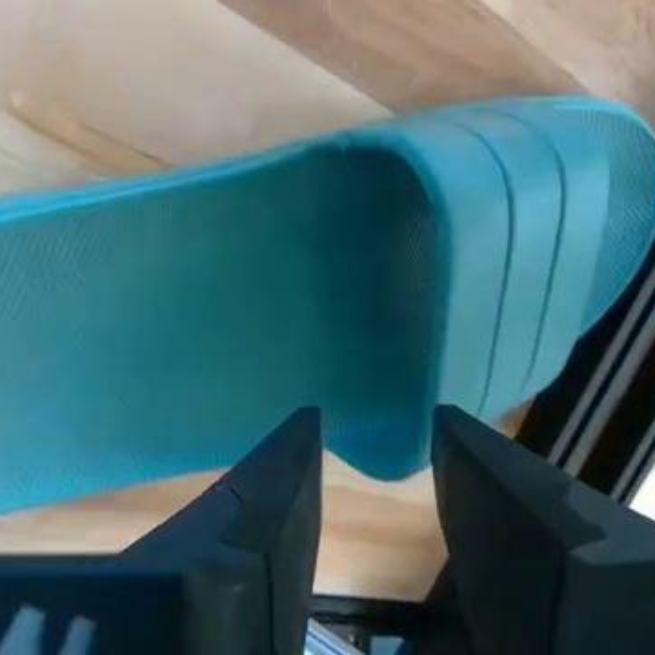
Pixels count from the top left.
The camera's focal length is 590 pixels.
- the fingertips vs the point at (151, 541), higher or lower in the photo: Higher.
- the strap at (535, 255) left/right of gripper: Right.
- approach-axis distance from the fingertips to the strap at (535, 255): 52 mm.
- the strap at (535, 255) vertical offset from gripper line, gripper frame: Up: 21 mm.
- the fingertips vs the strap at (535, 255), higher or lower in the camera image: Lower.
